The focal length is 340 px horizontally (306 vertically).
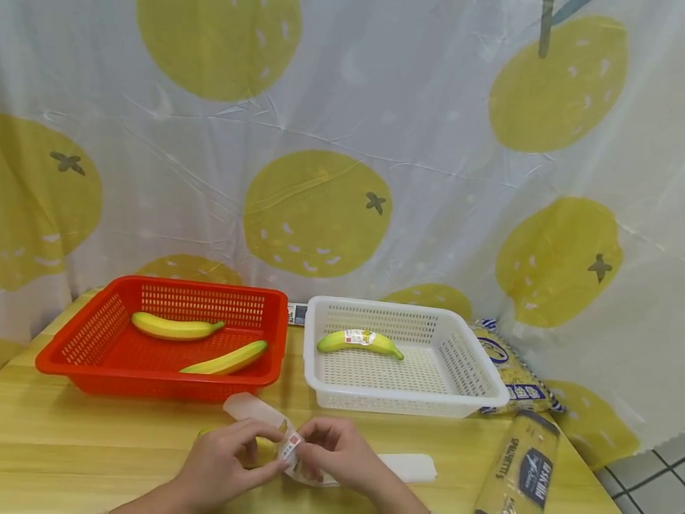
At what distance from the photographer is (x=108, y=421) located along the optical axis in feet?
1.616

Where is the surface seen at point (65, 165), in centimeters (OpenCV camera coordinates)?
(-51.5, -18.9, 60.4)

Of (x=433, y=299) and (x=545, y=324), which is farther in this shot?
(x=433, y=299)

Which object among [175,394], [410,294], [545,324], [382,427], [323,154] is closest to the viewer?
[175,394]

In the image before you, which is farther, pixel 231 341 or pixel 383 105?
pixel 231 341

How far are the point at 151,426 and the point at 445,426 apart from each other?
18.88 inches

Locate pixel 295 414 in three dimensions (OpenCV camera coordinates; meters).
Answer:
(-0.081, 0.298, 0.572)

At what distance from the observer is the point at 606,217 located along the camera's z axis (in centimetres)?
67.9

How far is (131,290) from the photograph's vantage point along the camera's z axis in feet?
2.200

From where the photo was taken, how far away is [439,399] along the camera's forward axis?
58.9 centimetres

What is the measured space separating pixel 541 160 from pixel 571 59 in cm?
19.2

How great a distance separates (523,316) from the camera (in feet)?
2.629

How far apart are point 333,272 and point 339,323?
0.138 meters

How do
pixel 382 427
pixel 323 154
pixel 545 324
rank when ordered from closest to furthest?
pixel 382 427
pixel 323 154
pixel 545 324

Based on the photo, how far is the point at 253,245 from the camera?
0.746 meters

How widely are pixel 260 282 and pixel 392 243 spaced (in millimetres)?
333

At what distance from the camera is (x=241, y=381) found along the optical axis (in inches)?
20.24

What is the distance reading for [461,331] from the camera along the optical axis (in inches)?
28.82

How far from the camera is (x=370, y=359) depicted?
0.721 m

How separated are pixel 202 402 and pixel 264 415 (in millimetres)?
135

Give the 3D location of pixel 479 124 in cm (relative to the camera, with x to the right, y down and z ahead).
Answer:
(26.5, -28.5, 66.4)

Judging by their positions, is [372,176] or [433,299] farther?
[433,299]

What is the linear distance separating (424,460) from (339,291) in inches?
17.12
